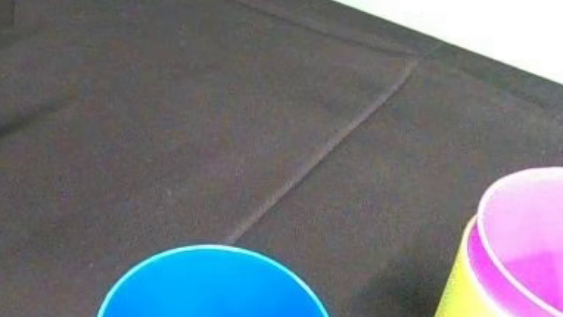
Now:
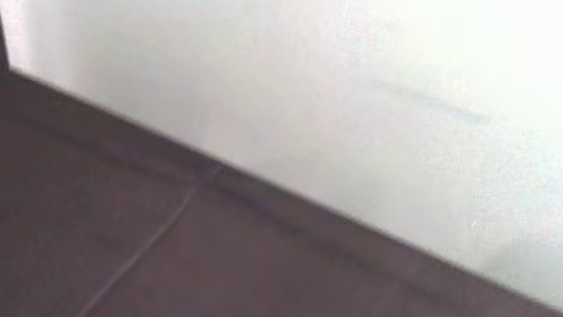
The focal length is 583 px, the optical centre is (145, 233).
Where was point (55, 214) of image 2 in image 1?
[261, 75]
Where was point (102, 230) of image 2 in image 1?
[317, 93]
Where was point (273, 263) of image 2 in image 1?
[523, 135]
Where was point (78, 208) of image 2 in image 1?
[286, 71]
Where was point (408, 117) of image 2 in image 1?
out of view
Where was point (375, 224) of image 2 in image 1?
hidden
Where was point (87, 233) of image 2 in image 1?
[301, 94]
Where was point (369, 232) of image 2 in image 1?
out of view
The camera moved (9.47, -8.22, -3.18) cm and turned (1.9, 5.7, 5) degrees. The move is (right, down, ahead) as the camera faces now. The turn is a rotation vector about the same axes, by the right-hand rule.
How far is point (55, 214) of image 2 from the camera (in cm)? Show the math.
Match in image 1: (261, 75)
Lens distortion: small
Corrected for the turn = (261, 75) rotated by (-1.9, -5.7, -5) degrees = (188, 91)
Parallax in x = 188 − 55 = 133 px
Pixels from centre = 188 − 145 = 43 px
Depth = (focal length × move right − pixels from centre × move ahead) / parallax = (583 × 9.47 − 43 × (-3.18)) / 133 = (5521.01 − (-136.74)) / 133 = 5657.75 / 133 = 42.5 cm
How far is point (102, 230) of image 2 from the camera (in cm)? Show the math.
Match in image 1: (317, 93)
Lens distortion: small
Corrected for the turn = (317, 93) rotated by (-1.9, -5.7, -5) degrees = (243, 105)
Parallax in x = 243 − 102 = 141 px
Pixels from centre = 243 − 145 = 98 px
Depth = (focal length × move right − pixels from centre × move ahead) / parallax = (583 × 9.47 − 98 × (-3.18)) / 141 = (5521.01 − (-311.64)) / 141 = 5832.65 / 141 = 41.4 cm
